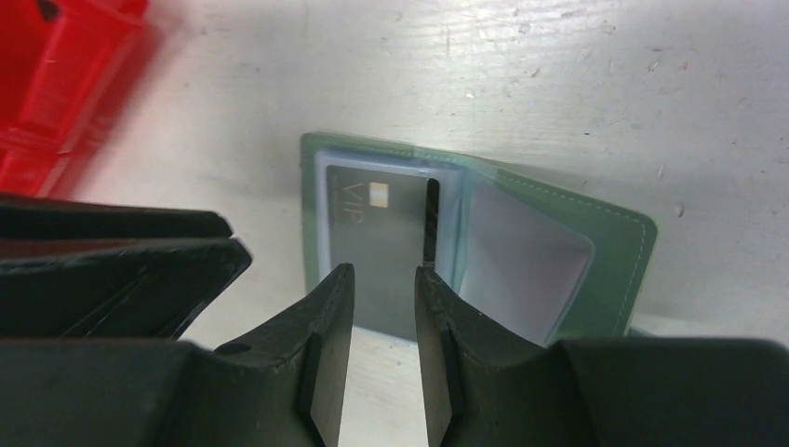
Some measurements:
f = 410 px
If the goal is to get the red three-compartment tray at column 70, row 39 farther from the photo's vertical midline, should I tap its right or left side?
right
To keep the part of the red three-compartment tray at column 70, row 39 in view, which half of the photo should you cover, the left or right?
right
